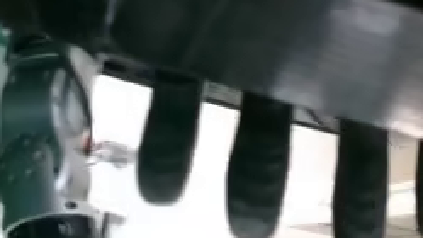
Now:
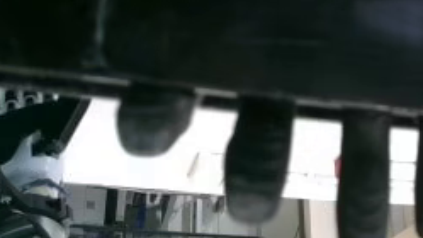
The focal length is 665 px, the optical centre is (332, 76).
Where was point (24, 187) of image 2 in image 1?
hidden
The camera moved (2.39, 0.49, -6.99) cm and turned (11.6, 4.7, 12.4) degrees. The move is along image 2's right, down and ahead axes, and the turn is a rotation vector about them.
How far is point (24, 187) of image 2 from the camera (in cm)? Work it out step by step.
Match in image 1: hidden, so can't triangulate
Depth ~ 47.1 cm
